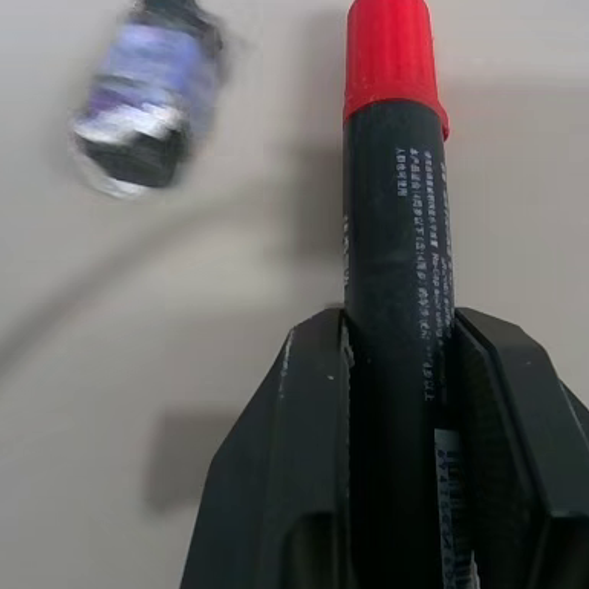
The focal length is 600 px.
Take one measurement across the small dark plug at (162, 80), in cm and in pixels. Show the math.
Physical span ≈ 4.2 cm
Opposite edges: (105, 193), (200, 5)
Apparent span = √((200 − 105)² + (193 − 5)²) = 211 px
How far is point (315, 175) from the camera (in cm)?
11.7
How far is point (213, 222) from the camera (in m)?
0.11
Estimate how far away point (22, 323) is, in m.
0.10
